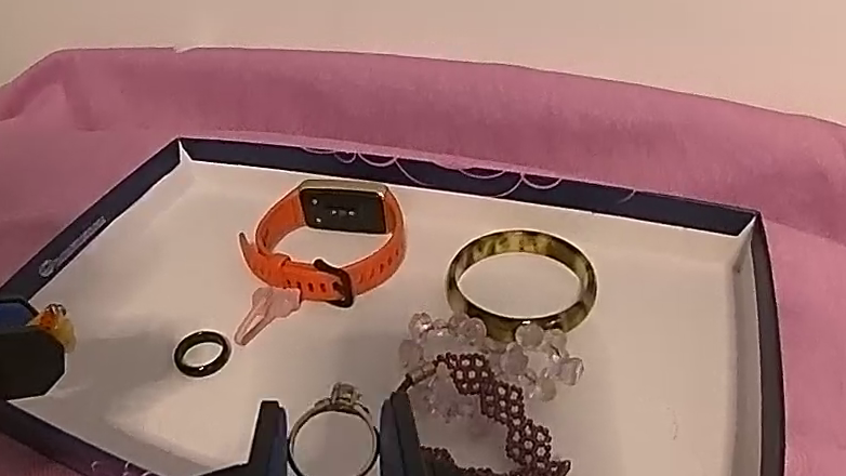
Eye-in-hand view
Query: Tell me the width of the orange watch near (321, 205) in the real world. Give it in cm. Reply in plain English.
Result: From the image, the width of the orange watch near (321, 205) is estimated at 6.9 centimetres.
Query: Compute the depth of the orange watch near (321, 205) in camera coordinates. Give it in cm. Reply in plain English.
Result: From the viewpoint of this photo, the orange watch near (321, 205) is 31.1 centimetres away.
